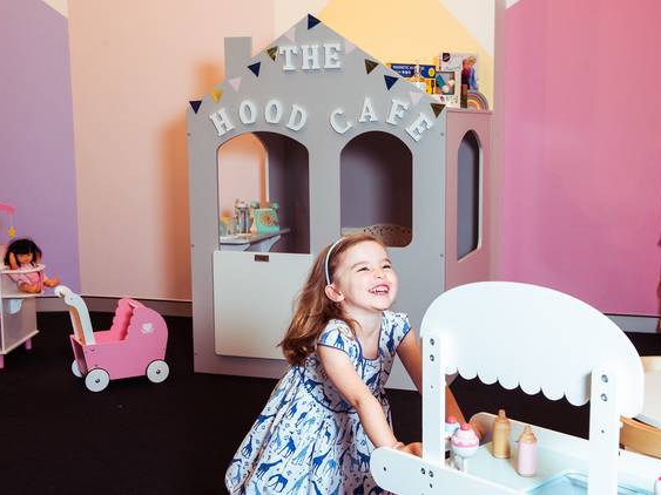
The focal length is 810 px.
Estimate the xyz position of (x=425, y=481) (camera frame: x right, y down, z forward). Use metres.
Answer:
(0.19, 0.46, 1.60)

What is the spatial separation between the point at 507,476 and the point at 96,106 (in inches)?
202

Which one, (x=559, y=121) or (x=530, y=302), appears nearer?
(x=530, y=302)

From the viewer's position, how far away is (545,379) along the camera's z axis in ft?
4.71

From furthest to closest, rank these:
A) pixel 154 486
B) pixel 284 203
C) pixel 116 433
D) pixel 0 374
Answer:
pixel 284 203
pixel 0 374
pixel 116 433
pixel 154 486

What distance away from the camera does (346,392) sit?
75.3 inches

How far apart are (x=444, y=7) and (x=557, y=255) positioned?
5.96 ft

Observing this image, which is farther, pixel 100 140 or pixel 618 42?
pixel 100 140

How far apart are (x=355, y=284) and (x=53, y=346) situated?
146 inches

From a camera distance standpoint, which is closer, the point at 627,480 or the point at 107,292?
the point at 627,480

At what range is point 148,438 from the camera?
11.5 feet

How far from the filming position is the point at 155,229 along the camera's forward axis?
20.1ft

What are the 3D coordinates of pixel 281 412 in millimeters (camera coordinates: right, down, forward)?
(-131, 439, 2172)

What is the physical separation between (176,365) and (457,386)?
1.61 m

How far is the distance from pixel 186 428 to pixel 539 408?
1.64 m

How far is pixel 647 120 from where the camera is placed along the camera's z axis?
511cm

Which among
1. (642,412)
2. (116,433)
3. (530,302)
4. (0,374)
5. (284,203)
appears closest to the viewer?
(530,302)

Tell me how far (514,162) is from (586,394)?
422 centimetres

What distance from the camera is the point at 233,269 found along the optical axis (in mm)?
4368

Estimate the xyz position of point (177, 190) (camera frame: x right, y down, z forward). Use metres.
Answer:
(-1.12, -0.42, 6.03)

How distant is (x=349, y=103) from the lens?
13.4ft

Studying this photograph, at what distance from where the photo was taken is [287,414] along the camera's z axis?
2.15 metres

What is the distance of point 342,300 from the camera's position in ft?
6.82
